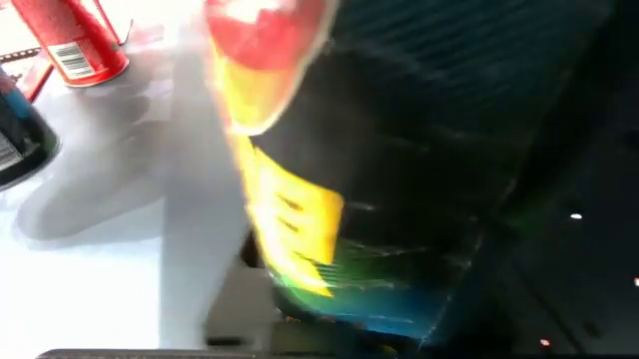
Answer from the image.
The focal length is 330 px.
Comparing the point at (193, 90) and the point at (143, 213), the more distant object is the point at (193, 90).
Between the point at (202, 188) and the point at (145, 120), the more distant from the lens is the point at (145, 120).
The point at (193, 36) lies at roughly 398 millimetres from the camera.
Relative to the point at (235, 195), the point at (115, 90) is further back by 100 millimetres.
